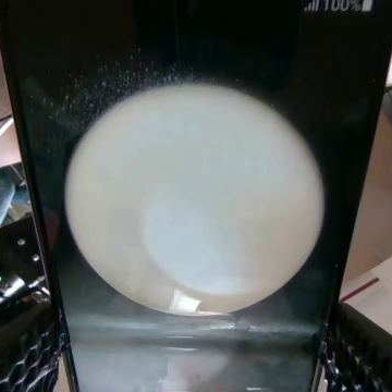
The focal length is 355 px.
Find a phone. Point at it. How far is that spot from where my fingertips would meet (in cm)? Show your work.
Where the fingertips would meet: pixel (192, 321), depth ≈ 9.5 cm
Phone: pixel (193, 218), depth ≈ 7.7 cm
Forward = object depth - fingertip depth = 7.7 - 9.5 = -1.8 cm
Right of the fingertips ≈ 0.0 cm
Down from the fingertips ≈ -2.9 cm
Straight-line distance = √(forward² + right² + down²) = √((-1.8)² + 0.0² + (-2.9)²) = 3.4 cm
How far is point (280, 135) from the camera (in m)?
0.07
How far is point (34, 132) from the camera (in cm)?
7.2
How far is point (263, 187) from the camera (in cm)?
7.5
